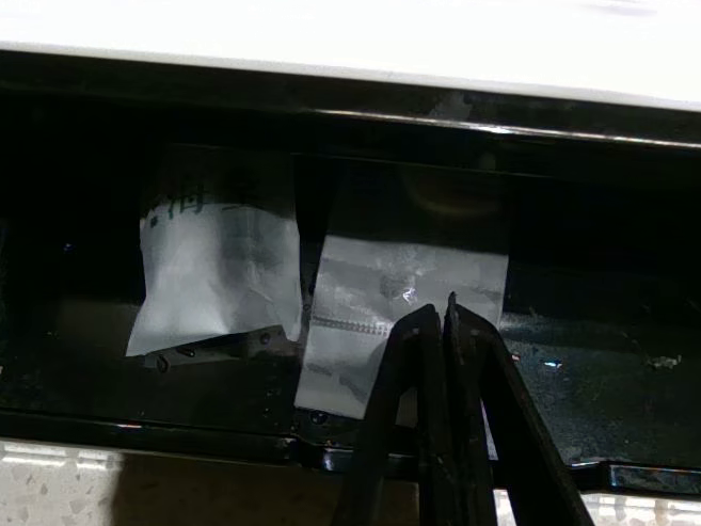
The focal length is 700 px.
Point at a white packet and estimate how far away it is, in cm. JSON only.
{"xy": [220, 229], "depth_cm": 12.7}
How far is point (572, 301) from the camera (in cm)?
15.8
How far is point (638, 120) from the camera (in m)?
0.10
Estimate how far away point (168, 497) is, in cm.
15.0
